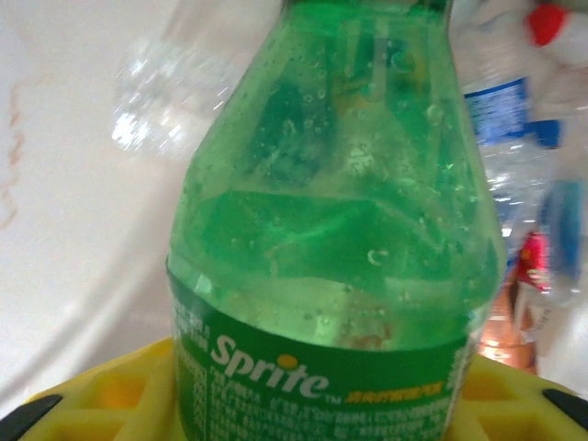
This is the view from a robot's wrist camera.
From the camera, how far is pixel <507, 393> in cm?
6.4 centimeters
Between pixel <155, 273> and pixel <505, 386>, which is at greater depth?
Pixel <155, 273>
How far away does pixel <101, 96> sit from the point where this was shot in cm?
23.1 centimeters
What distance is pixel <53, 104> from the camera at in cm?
22.3 centimeters
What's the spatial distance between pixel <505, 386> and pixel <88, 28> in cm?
27.4 centimeters
